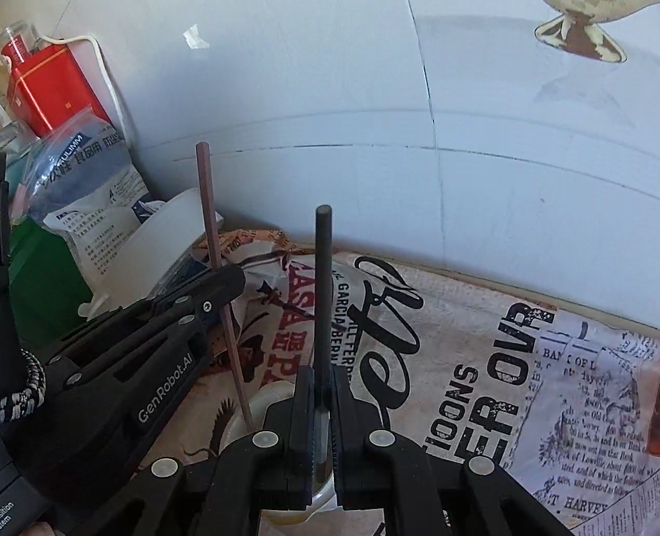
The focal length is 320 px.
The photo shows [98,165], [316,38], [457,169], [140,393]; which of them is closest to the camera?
[140,393]

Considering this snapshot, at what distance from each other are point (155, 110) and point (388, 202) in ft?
0.933

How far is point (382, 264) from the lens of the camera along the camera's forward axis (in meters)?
0.283

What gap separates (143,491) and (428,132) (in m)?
0.235

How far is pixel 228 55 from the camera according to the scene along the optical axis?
0.213m

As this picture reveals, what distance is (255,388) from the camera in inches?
12.23

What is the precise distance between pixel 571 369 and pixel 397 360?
176 mm

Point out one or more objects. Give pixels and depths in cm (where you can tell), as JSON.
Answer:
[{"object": "dark grey chopstick", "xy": [323, 287], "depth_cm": 9.4}, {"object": "red box", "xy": [50, 90]}, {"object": "brown chopstick", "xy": [216, 245]}, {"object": "green box", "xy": [45, 277], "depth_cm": 29.3}]

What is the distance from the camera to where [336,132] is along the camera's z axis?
0.237 m

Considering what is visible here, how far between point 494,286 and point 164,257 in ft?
0.956

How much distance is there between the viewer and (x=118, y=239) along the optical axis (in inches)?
11.33

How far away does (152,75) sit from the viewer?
258mm

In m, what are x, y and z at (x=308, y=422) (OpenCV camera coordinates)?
(-0.006, 0.043, 0.082)

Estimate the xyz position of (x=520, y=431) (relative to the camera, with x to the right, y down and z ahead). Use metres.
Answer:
(0.164, 0.133, 0.210)

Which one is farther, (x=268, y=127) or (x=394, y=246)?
(x=394, y=246)

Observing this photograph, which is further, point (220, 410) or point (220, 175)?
point (220, 175)

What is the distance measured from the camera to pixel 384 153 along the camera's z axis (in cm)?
23.2

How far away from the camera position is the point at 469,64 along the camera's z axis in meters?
0.148
